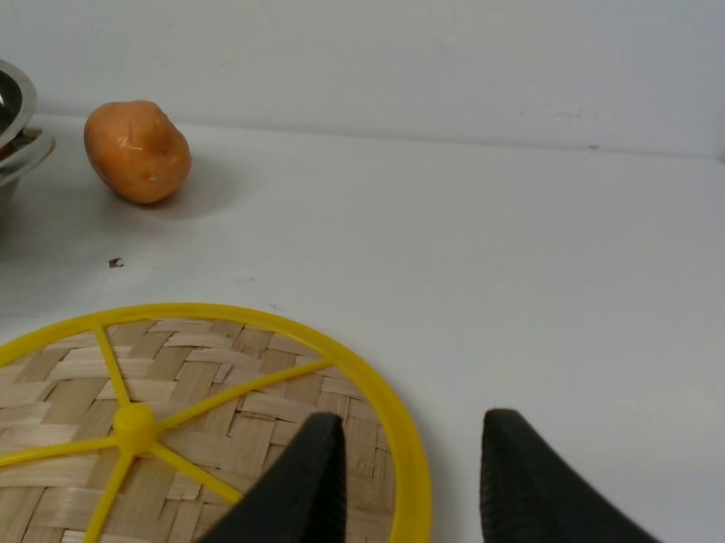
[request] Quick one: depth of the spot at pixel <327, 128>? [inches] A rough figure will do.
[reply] 23 inches.
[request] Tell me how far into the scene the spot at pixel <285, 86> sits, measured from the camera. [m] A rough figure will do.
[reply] 0.56 meters.
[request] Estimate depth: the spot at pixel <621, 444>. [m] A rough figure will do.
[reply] 0.31 meters.
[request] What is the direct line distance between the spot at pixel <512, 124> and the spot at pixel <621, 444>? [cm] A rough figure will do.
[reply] 32 centimeters.
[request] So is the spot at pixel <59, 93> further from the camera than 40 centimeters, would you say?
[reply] Yes.
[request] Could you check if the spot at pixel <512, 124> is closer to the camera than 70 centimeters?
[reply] Yes.
